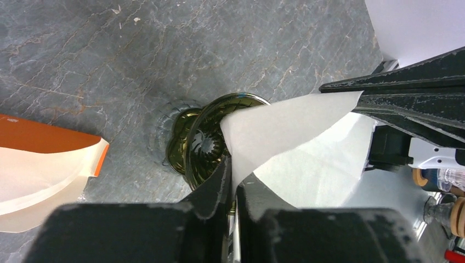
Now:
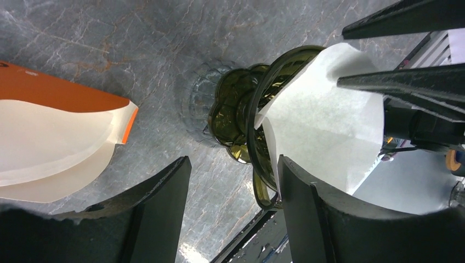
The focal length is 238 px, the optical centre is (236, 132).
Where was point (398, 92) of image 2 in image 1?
moved
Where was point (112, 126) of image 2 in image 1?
[85, 161]
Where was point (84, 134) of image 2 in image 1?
[57, 170]
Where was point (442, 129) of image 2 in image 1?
[391, 149]
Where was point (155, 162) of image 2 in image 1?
[126, 192]
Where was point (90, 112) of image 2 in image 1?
[60, 152]
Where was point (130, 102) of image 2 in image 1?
[101, 139]
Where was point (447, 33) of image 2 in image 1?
[397, 62]
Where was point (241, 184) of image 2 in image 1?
hidden
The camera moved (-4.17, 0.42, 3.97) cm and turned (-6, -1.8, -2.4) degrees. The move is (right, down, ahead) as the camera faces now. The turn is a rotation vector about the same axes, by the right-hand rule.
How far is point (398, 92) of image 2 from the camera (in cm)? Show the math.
In image 1: it moved, so can't triangulate
Depth ≈ 14.5 cm
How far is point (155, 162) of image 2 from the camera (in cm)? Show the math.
In image 1: (126, 192)
Lens distortion: small
With the camera's turn undone = (126, 192) rotated by (6, 1.8, 2.4) degrees = (135, 161)
Shift in x = 135 - 155 = -20 px
Pixels from centre = 135 - 236 = -101 px
Depth = (focal length × move right - pixels from centre × move ahead) / shift = (238 × (-4.17) - (-101) × 3.97) / (-20) = (-992.46 - (-400.97)) / (-20) = -591.49 / (-20) = 29.6 cm
